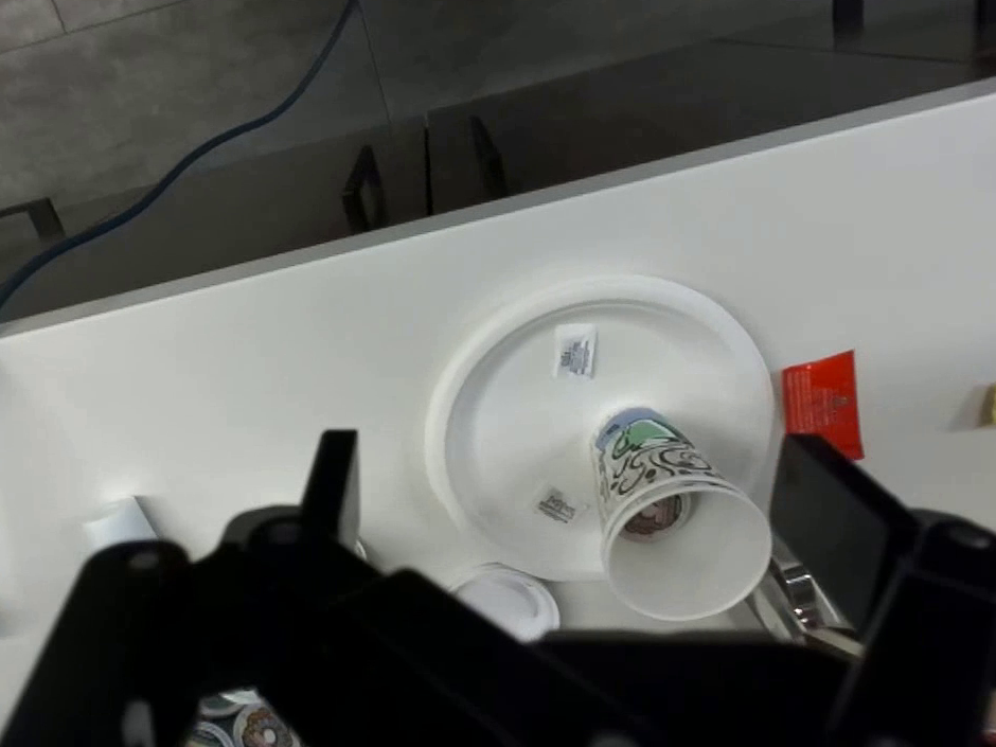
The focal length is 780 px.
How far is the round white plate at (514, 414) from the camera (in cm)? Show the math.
Real size ≈ 22.3 cm
Edges: (445, 506), (744, 330)
Apparent size = √((744 − 445)² + (506 − 330)²) = 347 px
Depth = focal length × real size ÷ apparent size = 780 × 22.3 ÷ 347 = 50.1 cm
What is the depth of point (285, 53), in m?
1.270
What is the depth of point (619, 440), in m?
0.484
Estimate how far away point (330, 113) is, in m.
1.306
